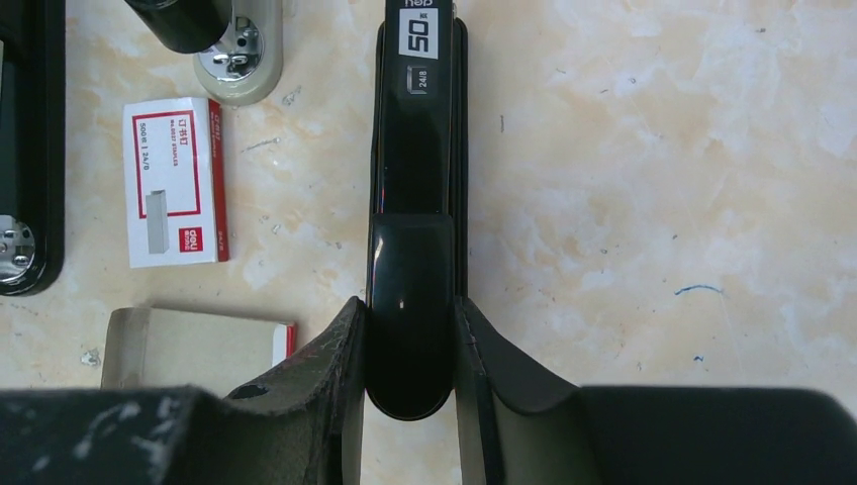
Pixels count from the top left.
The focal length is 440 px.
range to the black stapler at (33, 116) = 7 inches
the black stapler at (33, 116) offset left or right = Left: 7 inches
